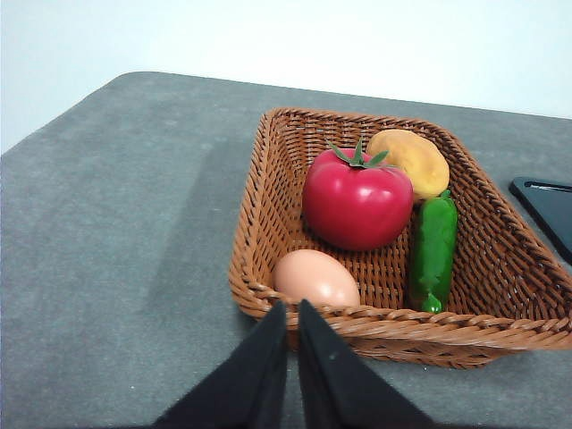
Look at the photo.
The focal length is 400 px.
Counting only the direction the gripper points, the green pepper at pixel (433, 250) is ahead of the jaw tips by 160 millimetres.
Relative to the gripper, the egg at pixel (315, 278) is on the right.
The along-axis distance from the fingertips to the egg at pixel (315, 278) works out to 105 millimetres.
From the hand's current position, the green pepper at pixel (433, 250) is to the right.
In the photo, the orange-yellow fruit at pixel (411, 161) is found to the right of the gripper.
In this image, the red tomato at pixel (357, 202) sits on the gripper's right.
The lateral offset of the brown wicker basket at pixel (259, 202) from the gripper fingertips is 23 millimetres left.
Along the tool axis, the brown wicker basket at pixel (259, 202) sits beyond the tool tip by 152 millimetres.
